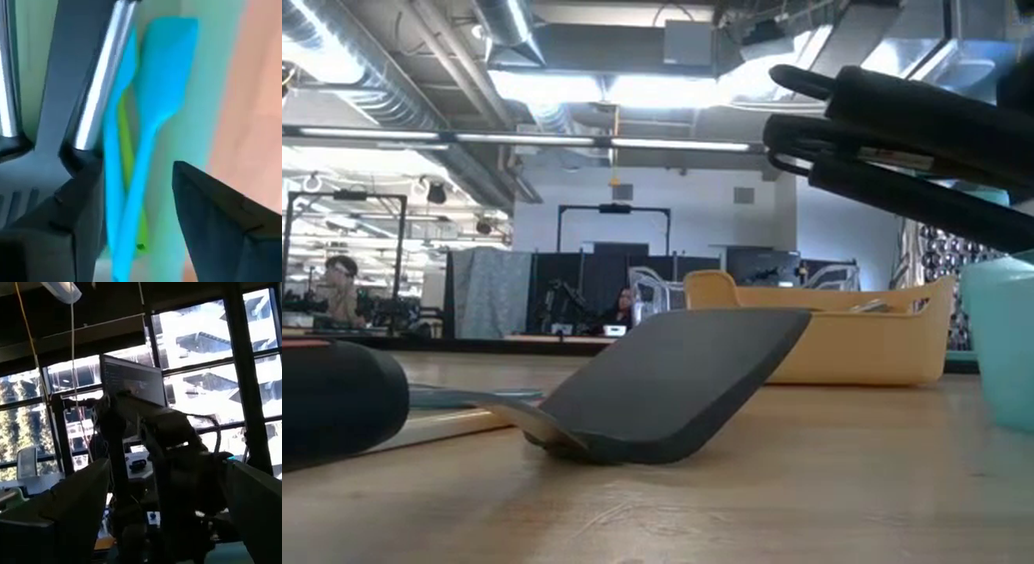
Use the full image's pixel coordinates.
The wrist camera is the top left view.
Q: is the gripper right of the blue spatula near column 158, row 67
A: no
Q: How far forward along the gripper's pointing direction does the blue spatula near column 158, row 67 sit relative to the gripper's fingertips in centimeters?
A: 7.1 centimeters from the fingertips.
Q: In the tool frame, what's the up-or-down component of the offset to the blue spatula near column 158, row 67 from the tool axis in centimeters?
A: Go 3.0 centimeters up.
